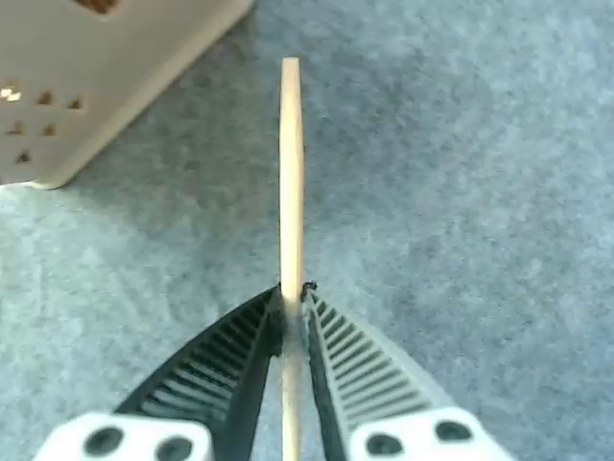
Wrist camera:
The chopstick at <290, 173> appears at a camera distance of 12 centimetres.
The photo places the spot at <374, 278> at a depth of 19 centimetres.
The estimated distance from the chopstick at <290, 173> to the spot at <415, 228> is 8 centimetres.
Comparing how far the spot at <408, 225> and the spot at <53, 375> are from the camera, the nearer is the spot at <408, 225>.
